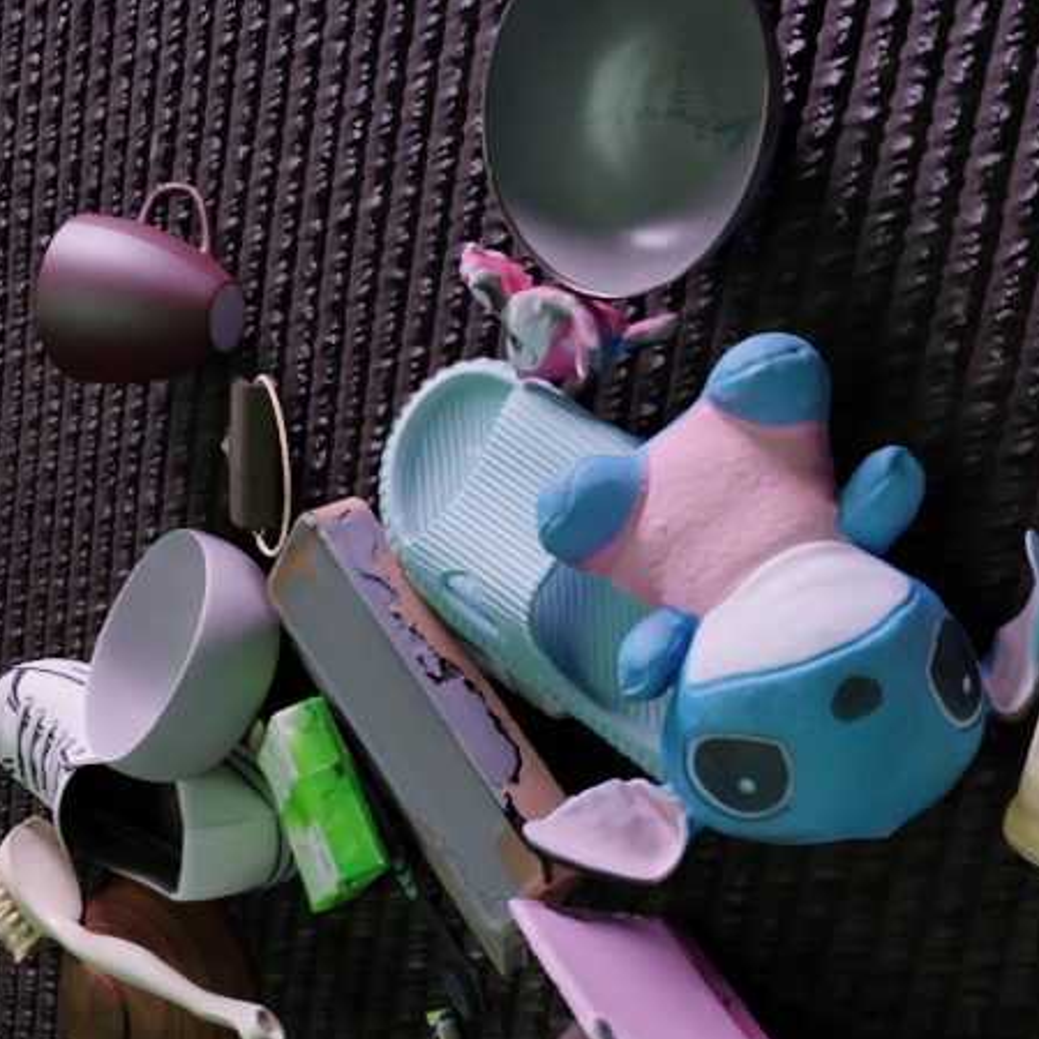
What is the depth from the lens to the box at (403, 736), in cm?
101.5
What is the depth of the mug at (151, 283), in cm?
110.0
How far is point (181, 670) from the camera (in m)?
1.085
